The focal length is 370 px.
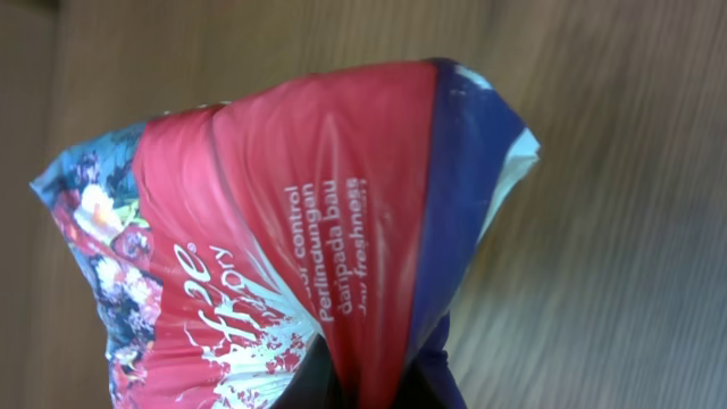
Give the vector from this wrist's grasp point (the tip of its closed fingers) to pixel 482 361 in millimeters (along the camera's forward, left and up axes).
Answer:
(122, -72, -59)

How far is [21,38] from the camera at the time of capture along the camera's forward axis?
1.022 ft

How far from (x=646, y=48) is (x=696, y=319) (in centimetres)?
13.9

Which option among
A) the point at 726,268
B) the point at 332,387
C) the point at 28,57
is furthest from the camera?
the point at 28,57

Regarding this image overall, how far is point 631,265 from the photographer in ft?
0.627

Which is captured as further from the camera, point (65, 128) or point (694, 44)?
point (65, 128)

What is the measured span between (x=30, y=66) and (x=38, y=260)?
17.5 cm

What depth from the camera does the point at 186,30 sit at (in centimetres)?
28.0

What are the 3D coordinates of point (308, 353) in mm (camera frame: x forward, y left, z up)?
(73, 10, -30)

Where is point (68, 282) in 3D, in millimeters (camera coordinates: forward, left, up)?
(328, 262, -71)

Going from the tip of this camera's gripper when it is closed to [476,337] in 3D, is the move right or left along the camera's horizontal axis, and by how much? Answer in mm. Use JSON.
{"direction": "right", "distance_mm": 69}

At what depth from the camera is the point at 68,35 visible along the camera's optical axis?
32.1 cm

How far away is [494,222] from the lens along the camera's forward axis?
21.2 cm

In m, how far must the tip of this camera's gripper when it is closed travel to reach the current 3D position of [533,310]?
0.151

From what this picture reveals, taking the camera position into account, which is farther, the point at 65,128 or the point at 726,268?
the point at 65,128

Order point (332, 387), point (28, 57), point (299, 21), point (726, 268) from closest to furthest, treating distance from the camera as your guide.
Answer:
1. point (332, 387)
2. point (726, 268)
3. point (299, 21)
4. point (28, 57)

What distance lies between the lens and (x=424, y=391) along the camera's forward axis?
0.059m

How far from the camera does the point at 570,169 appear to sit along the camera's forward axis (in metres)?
0.199

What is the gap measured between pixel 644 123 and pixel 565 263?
0.271 feet

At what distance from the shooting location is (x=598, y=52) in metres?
0.194

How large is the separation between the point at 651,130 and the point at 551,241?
75mm

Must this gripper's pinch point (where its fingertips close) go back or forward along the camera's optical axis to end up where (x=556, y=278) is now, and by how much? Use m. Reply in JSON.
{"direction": "forward", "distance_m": 0.108}

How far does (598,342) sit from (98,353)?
381mm

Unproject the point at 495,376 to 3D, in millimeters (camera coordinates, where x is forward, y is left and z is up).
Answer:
(214, -79, -101)

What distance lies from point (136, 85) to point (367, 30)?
0.646 feet

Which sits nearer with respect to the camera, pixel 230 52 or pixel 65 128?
pixel 230 52

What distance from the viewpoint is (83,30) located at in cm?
31.5
